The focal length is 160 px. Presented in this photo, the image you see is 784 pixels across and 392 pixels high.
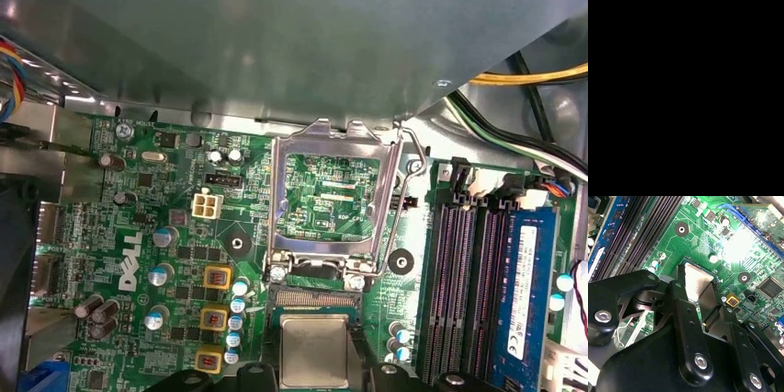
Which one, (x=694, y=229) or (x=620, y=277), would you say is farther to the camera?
(x=694, y=229)

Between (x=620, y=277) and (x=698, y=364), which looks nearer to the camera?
(x=698, y=364)

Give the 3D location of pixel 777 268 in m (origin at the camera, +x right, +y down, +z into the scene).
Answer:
(0.085, -0.024, 0.152)

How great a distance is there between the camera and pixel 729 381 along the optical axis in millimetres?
71

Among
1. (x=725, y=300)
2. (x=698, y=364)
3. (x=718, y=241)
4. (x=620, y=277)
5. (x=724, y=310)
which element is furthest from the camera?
(x=725, y=300)

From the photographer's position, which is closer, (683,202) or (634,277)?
(634,277)

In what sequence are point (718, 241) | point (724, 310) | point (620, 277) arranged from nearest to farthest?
point (620, 277) → point (724, 310) → point (718, 241)

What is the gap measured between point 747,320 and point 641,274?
13.3 cm

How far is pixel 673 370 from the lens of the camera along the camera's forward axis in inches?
2.44

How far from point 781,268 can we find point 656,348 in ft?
0.462

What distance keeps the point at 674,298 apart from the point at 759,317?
12.5 cm

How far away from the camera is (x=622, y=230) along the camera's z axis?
5.21 inches

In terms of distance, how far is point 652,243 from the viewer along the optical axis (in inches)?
5.49

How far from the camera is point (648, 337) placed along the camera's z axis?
71 mm

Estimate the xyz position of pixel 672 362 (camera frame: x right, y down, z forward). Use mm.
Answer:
(-6, 28, 65)

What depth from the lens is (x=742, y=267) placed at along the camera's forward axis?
0.500 feet

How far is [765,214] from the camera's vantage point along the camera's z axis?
0.247 ft

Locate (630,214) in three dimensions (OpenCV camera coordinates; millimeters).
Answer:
(-44, -63, 126)

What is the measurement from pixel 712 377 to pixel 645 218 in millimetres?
124

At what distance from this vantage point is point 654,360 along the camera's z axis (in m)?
0.061

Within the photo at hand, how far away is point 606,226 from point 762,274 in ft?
0.457

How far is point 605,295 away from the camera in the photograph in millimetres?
76

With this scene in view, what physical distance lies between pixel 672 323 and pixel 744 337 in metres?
0.044
